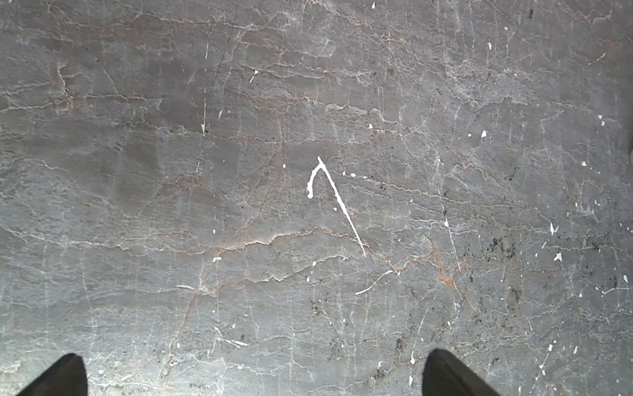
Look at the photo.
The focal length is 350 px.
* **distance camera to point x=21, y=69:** 14.4 cm
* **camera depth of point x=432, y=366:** 10.0 cm
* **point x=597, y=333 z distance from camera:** 38.2 cm
